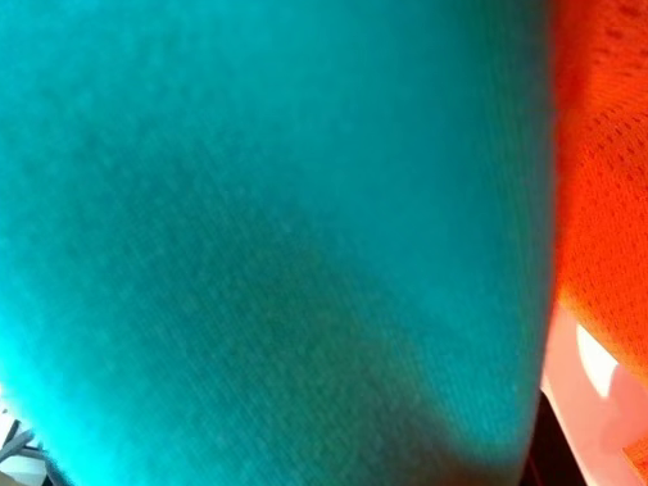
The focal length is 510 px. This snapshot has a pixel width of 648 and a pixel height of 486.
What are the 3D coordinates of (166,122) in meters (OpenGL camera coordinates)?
(-0.013, 0.010, -0.044)

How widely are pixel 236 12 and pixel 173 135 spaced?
0.038 ft

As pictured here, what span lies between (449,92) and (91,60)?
0.031 metres

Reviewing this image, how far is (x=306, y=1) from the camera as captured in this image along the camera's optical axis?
4.3 cm

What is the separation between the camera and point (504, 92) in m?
0.047

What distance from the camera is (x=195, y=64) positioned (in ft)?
0.141

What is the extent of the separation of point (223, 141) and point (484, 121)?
0.024 metres

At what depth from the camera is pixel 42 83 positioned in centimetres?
4.1

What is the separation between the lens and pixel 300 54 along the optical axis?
4.4 centimetres

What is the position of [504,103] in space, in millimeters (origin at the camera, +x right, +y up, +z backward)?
(17, 13, -47)

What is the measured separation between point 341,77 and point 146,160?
1.8 centimetres

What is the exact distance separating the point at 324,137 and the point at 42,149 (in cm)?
2.3

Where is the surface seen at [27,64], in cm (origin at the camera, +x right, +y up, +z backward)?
(-2.3, 1.4, -4.0)

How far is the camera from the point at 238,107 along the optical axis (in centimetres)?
4.4

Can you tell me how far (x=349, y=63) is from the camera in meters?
0.045

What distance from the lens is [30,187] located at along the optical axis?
0.042 metres

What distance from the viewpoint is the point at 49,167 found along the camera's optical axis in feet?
0.138
